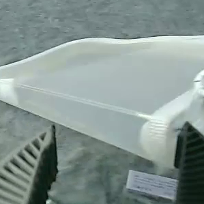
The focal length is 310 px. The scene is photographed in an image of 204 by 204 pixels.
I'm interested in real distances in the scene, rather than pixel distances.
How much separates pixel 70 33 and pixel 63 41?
0.058 ft

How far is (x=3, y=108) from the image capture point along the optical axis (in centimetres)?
29.9

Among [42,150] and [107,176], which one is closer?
[42,150]

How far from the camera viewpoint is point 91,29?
38.1 cm

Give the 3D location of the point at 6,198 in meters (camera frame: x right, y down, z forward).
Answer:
(-0.027, 0.027, 0.087)

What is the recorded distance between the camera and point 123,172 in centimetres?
26.4

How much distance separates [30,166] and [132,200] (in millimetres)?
168

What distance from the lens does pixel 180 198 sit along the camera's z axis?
3.35 inches

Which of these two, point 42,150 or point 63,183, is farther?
point 63,183

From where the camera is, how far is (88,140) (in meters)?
0.279

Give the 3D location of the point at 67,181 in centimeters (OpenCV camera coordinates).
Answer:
(-2.8, 6.5, 25.5)

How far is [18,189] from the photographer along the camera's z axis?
0.090 metres

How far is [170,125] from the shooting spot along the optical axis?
5.38 inches

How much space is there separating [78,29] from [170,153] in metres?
0.272

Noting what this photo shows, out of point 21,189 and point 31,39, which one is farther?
point 31,39

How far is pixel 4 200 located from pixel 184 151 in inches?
2.30

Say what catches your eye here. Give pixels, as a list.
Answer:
- pouch (104, 88)

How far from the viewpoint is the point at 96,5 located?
0.414 meters
